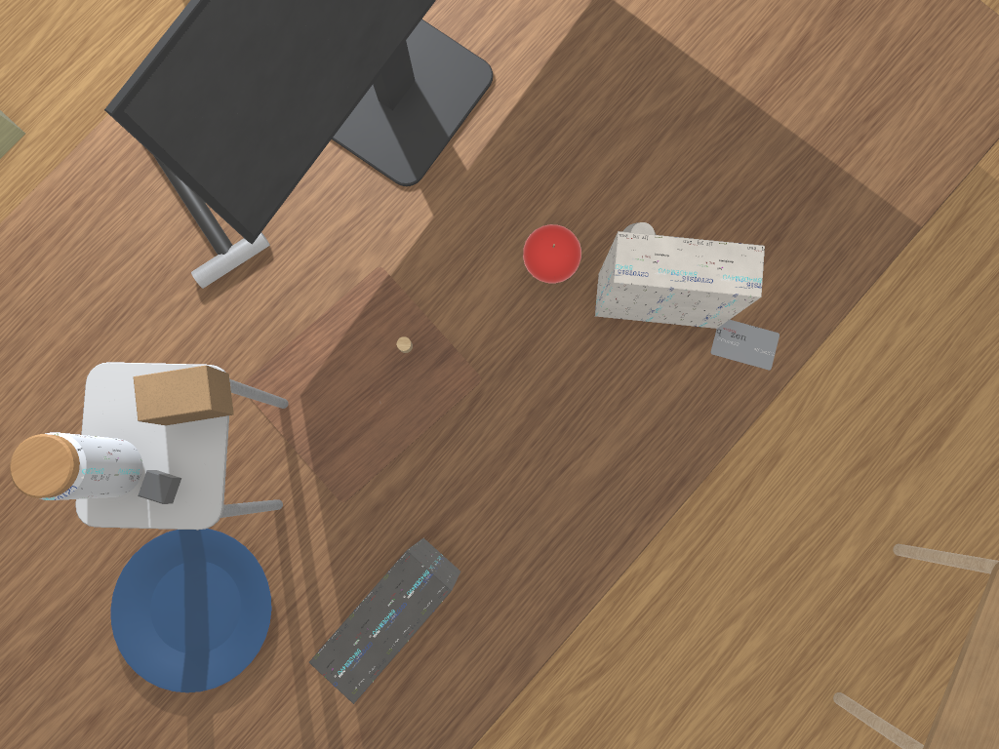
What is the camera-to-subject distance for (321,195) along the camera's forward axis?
121.1 cm

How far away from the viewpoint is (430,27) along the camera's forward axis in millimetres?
1230

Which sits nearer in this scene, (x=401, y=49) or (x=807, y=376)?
(x=401, y=49)

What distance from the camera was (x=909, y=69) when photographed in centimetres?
122.8

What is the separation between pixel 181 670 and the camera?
1122 millimetres

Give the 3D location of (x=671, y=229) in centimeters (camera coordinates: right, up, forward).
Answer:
(24.3, 20.4, 120.2)

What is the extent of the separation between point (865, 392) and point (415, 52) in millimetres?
1437

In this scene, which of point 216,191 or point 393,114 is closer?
point 216,191

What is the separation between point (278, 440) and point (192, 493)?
289 millimetres

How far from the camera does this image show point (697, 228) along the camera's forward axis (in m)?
1.202

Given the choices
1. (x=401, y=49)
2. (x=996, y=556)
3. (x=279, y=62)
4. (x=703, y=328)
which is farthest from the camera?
(x=996, y=556)

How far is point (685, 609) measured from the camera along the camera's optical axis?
2.038m

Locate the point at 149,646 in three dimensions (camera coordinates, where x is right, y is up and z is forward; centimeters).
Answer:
(-46.3, -36.0, 112.9)

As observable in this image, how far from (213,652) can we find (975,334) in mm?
1902

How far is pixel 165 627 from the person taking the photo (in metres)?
1.137

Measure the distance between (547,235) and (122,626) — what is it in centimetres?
76.3

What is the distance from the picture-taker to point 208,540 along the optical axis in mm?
1139
